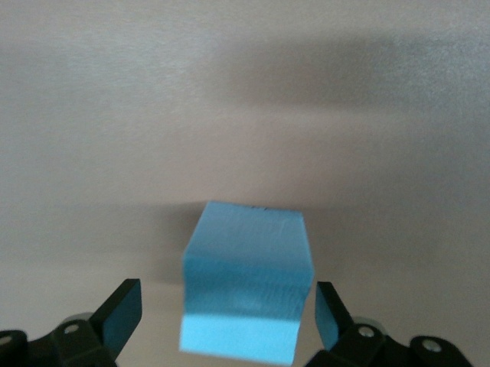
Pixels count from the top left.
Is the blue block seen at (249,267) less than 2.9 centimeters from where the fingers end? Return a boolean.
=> False
